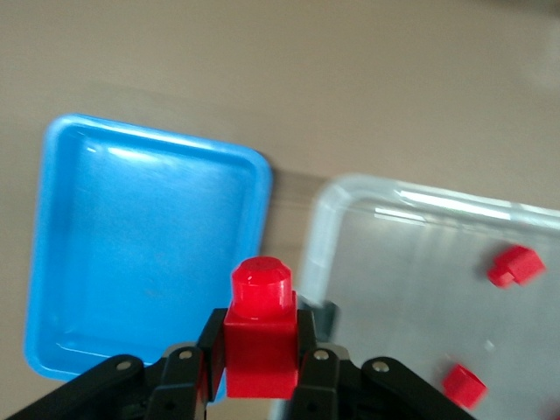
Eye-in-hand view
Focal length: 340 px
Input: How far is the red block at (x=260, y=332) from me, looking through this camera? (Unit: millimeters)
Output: 139
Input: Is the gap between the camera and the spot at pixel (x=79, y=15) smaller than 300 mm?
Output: no
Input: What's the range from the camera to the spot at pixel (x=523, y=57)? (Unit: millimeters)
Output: 406
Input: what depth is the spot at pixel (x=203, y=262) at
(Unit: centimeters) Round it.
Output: 43
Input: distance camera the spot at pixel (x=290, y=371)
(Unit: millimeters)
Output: 142
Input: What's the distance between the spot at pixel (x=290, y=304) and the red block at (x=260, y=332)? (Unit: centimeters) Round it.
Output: 2
